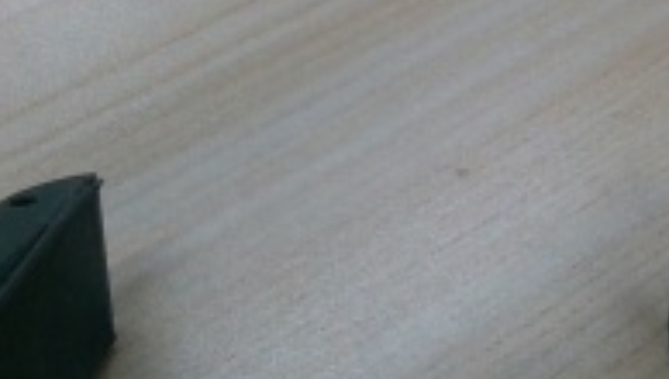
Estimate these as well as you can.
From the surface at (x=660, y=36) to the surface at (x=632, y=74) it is 0.01 m.
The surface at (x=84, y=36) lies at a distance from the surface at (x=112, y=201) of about 0.03 m.
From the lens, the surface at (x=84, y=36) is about 0.13 m away.
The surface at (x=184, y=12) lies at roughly 0.13 m from the camera.
